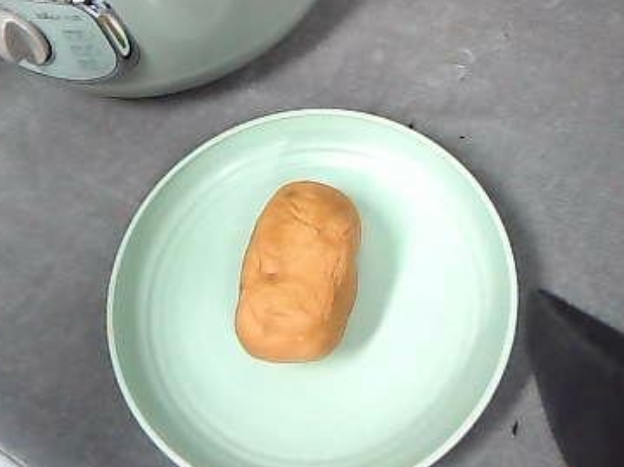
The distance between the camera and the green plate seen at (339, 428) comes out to 14.1 inches.
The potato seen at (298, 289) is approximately 2.1 inches in width.
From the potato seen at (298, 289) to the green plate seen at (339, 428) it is 2.7 inches.
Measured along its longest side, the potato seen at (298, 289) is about 3.4 inches.
